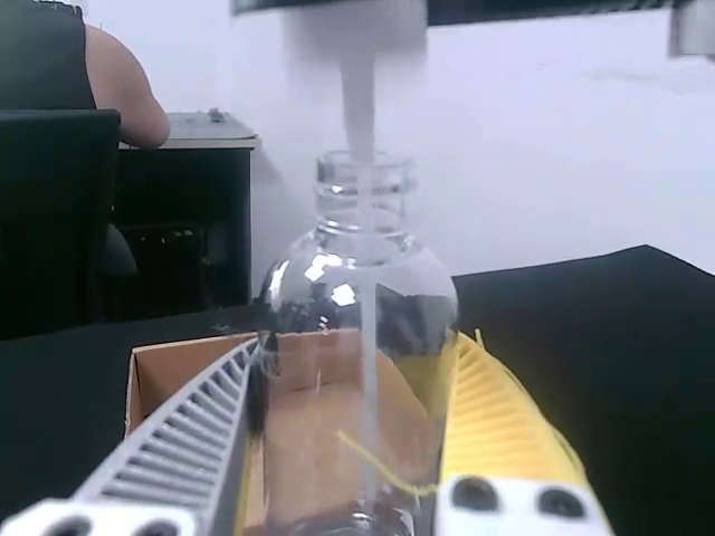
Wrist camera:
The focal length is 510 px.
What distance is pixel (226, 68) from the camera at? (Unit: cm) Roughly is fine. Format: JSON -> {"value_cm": 174}
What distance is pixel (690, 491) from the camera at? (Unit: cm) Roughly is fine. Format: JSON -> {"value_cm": 32}
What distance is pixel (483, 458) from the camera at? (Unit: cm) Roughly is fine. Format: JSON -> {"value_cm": 9}
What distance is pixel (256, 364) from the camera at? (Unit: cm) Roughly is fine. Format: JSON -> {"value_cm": 11}
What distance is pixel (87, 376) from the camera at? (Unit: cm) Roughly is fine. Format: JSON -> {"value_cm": 38}
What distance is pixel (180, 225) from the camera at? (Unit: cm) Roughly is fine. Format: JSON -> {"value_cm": 168}
